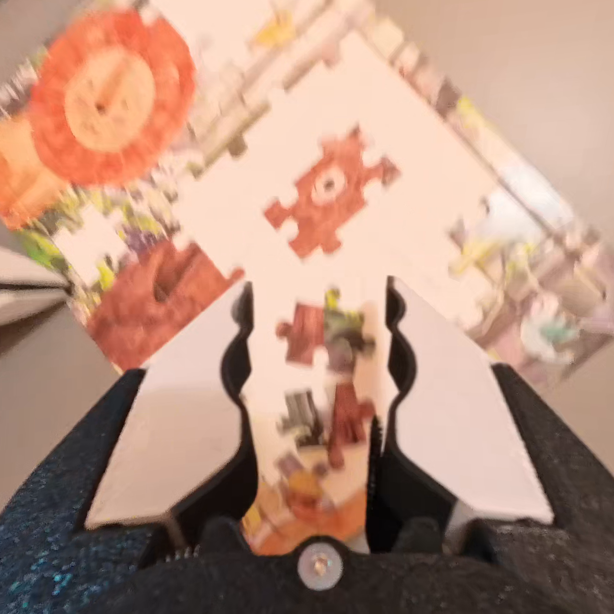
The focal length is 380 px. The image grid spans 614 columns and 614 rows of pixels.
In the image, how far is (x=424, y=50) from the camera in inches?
7.01

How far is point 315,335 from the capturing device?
185 millimetres

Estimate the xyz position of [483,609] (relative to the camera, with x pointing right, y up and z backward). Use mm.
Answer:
(22, -37, -45)

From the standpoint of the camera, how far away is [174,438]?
0.244 ft

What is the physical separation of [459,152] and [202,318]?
13.8cm

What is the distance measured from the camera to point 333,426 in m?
0.182

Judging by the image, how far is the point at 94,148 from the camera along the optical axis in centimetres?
21.4

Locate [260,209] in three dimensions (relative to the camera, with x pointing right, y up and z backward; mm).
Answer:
(-22, 47, -193)

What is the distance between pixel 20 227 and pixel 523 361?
0.880ft

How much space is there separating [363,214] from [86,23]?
18.3 cm

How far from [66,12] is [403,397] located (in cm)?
27.0

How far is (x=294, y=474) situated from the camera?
0.607 ft

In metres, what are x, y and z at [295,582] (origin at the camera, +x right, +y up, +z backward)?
(-0.001, -0.036, -0.049)

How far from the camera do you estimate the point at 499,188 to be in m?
0.169

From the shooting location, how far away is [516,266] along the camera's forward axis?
166 millimetres

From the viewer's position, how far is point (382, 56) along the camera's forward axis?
18.2 cm
